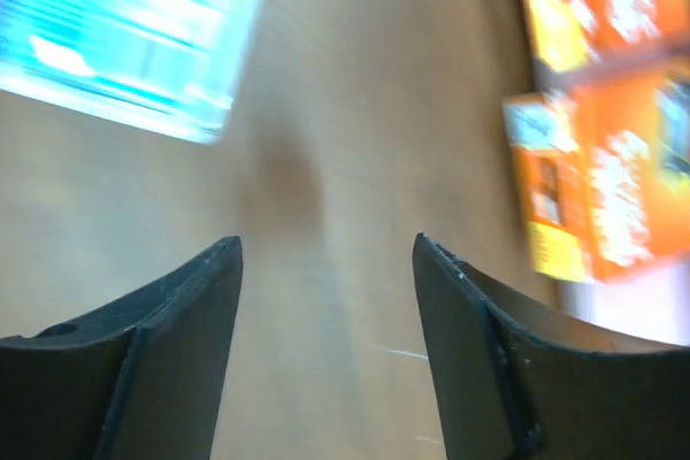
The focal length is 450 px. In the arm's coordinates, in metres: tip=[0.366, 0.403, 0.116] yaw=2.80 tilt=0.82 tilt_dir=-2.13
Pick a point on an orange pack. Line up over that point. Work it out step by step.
Orange pack: at (602, 148)
Spot straight below the gripper: (288, 209)
Error right in the image ~ 0.148 m
Error up in the image ~ 0.032 m
Image right, in the arm's axes = (cos(yaw), sin(yaw)) = (cos(2.80), sin(2.80)) = (-0.942, 0.335)
Image up, in the arm's axes = (-sin(yaw), cos(yaw)) = (-0.335, -0.942)
Move = error right * image right + error up * image up = 0.148 * (-0.942, 0.335) + 0.032 * (-0.335, -0.942) = (-0.150, 0.019) m
Goal = tip + move = (0.366, 0.403) + (-0.150, 0.019) = (0.216, 0.422) m
Distance to move = sqrt((-0.150)**2 + 0.019**2) = 0.151 m
Lined up before moving (within 0.02 m)? 0.151 >= 0.02, so no
